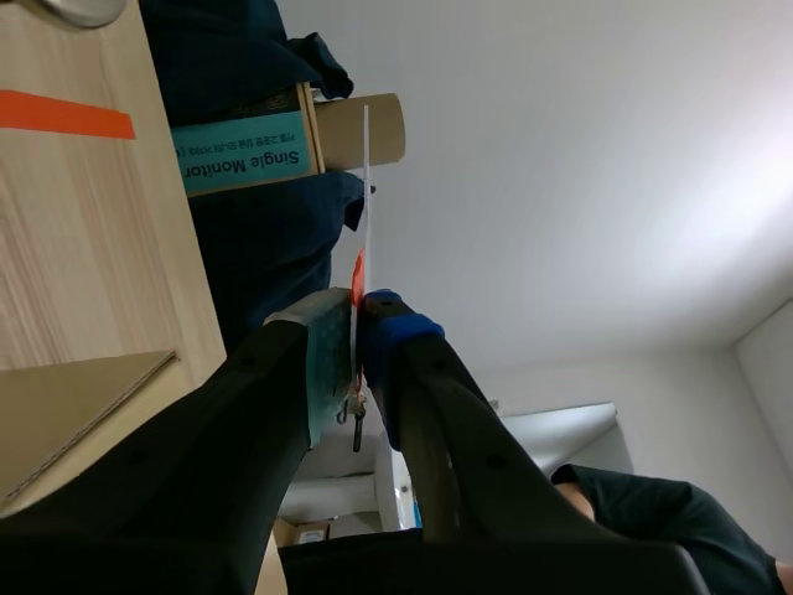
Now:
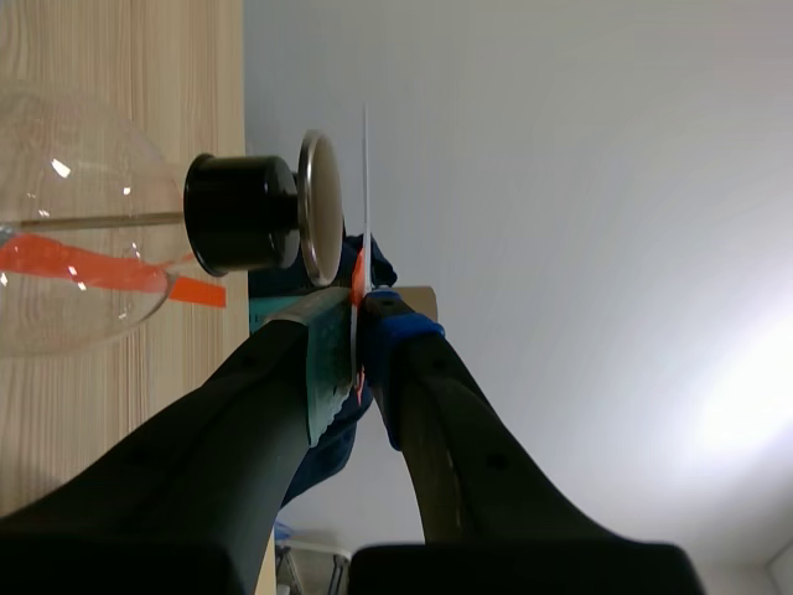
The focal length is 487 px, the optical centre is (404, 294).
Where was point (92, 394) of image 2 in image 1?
out of view
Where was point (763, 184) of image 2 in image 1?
out of view
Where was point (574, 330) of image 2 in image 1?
[563, 135]
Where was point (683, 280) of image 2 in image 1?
[688, 65]
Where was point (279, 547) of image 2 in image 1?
hidden
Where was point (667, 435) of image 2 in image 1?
[655, 238]
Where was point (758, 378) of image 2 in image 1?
[756, 172]
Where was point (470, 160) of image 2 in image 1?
out of view
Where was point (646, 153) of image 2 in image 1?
out of view
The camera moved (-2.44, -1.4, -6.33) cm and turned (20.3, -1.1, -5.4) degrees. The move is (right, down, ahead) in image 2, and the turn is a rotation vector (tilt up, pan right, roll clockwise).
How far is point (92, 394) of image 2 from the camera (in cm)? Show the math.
In image 1: out of view, so can't triangulate
Estimated depth ~ 26.4 cm
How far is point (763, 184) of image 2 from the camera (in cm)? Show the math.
In image 1: out of view, so can't triangulate
Estimated depth ~ 98.5 cm
